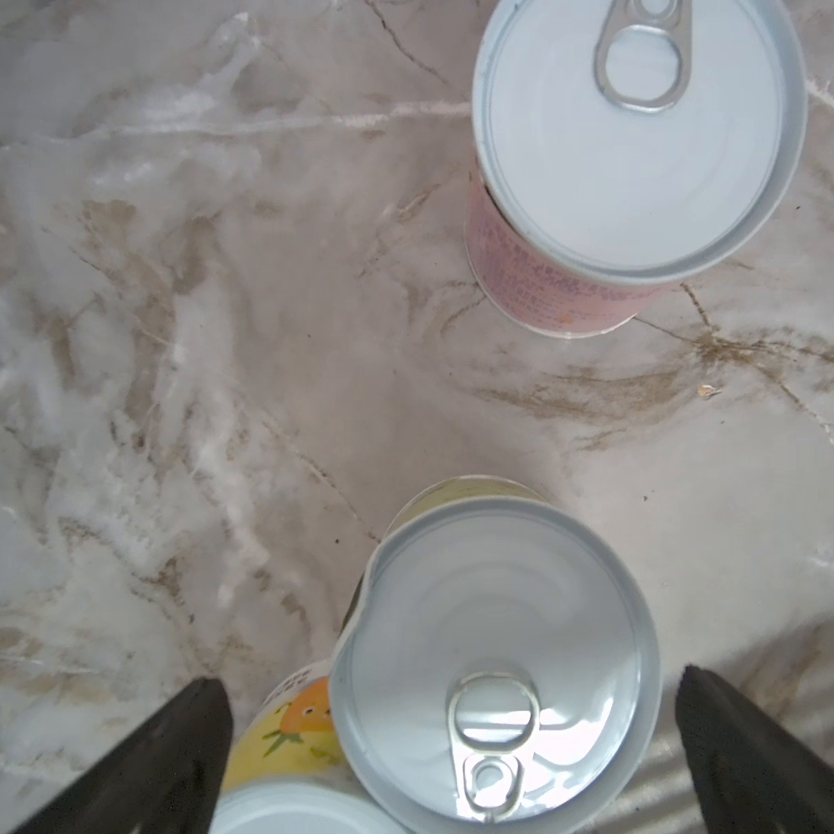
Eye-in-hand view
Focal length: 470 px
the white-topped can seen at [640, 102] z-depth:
10 centimetres
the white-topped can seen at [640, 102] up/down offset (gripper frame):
up: 10 centimetres
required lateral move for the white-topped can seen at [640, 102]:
right
